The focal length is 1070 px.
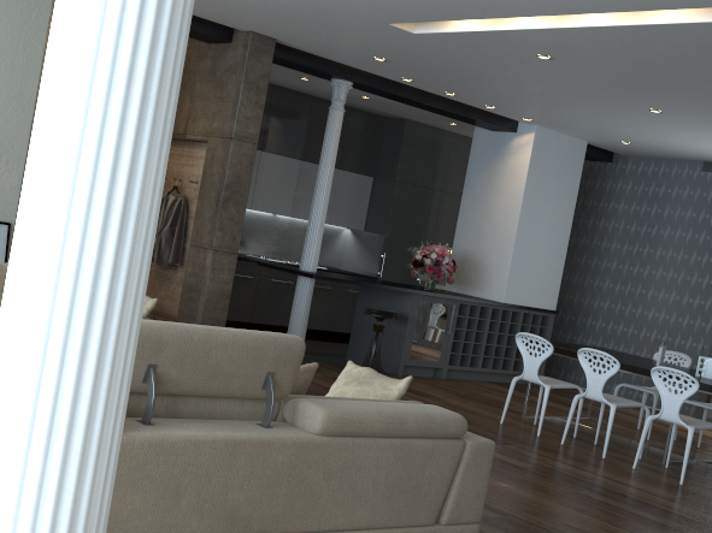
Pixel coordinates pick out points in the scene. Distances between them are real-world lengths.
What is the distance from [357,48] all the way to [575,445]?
3916 mm

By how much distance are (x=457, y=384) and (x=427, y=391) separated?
1.10 metres

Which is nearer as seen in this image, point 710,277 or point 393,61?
point 393,61

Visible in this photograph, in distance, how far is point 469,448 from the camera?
4.58 metres

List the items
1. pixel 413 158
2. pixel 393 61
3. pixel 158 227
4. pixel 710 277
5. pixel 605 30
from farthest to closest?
pixel 413 158 > pixel 710 277 > pixel 158 227 > pixel 393 61 > pixel 605 30

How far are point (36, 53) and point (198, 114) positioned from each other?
6.41ft

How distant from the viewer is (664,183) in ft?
41.9

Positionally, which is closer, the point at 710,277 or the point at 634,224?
the point at 710,277

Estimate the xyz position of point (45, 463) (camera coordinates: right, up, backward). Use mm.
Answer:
(-379, -242, -1330)

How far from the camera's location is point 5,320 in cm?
135

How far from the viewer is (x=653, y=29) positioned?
667 centimetres

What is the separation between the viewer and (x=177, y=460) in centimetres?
368

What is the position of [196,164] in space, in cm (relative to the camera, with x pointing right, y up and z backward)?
(-150, 97, -1026)

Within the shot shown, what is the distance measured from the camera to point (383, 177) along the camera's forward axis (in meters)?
14.0

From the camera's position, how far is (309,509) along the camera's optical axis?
160 inches

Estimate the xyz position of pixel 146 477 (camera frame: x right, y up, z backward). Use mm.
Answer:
(-699, -706, -3616)

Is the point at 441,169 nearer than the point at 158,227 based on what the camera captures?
No

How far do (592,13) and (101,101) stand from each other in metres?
6.09

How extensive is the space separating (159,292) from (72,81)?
9328 mm

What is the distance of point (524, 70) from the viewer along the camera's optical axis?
29.2ft

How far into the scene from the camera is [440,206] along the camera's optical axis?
14370mm

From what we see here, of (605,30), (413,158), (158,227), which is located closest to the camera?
(605,30)

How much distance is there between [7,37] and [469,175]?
6.01m
